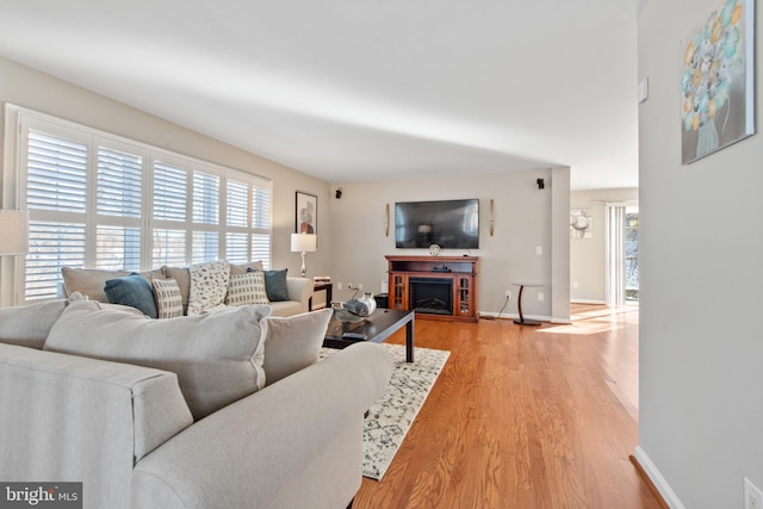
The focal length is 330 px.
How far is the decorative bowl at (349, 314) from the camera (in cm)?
253.7
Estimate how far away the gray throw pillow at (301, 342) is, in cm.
106.8
